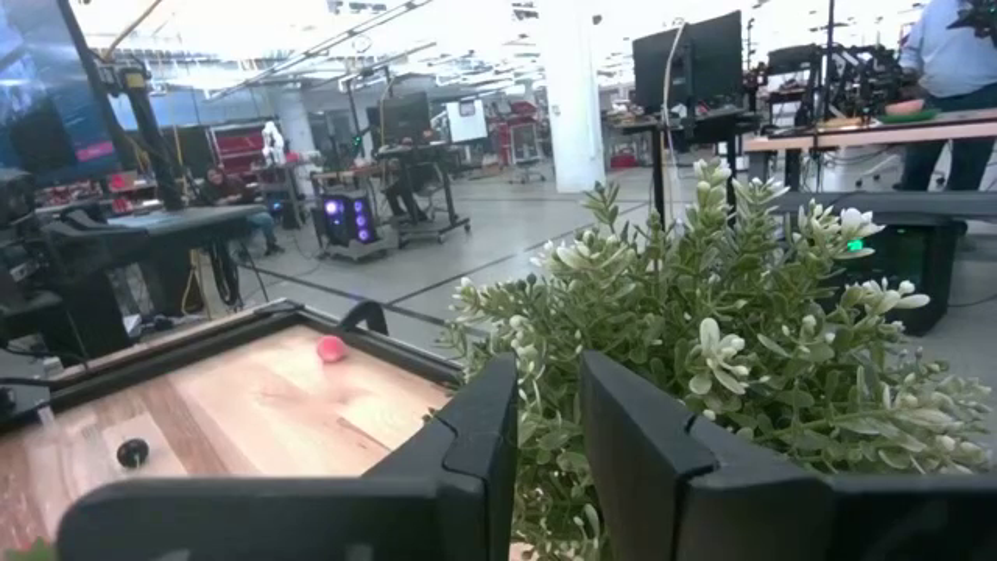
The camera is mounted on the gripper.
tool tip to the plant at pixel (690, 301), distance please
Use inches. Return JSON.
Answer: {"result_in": 2.6}
